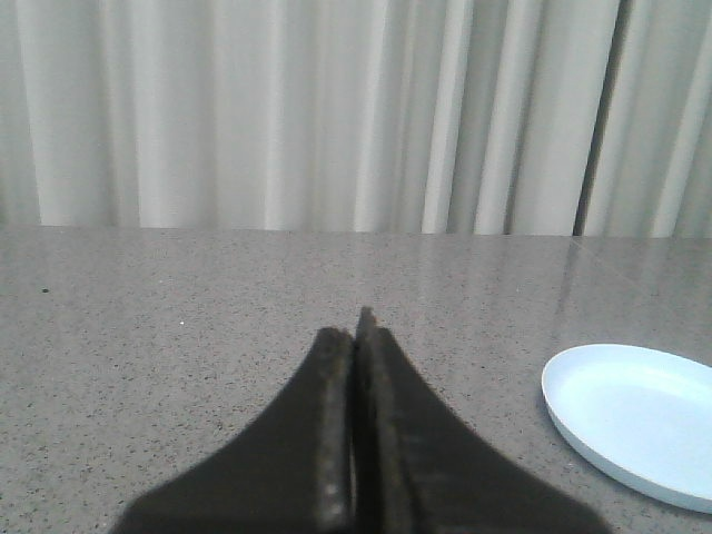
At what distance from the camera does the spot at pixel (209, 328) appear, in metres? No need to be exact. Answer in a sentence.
In this image, the depth of the spot at pixel (209, 328) is roughly 0.53 metres.
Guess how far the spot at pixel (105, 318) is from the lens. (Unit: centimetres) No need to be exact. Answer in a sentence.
The camera sees the spot at pixel (105, 318) at a depth of 53 centimetres.
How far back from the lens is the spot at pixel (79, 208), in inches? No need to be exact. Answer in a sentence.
From the lens, the spot at pixel (79, 208) is about 31 inches away.
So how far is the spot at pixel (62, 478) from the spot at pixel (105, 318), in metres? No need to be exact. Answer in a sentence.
The spot at pixel (105, 318) lies at a distance from the spot at pixel (62, 478) of about 0.21 metres.
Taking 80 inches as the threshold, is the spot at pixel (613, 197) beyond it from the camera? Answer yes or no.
no
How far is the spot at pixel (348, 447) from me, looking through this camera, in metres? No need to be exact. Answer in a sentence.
In camera coordinates, the spot at pixel (348, 447) has a depth of 0.08 metres.
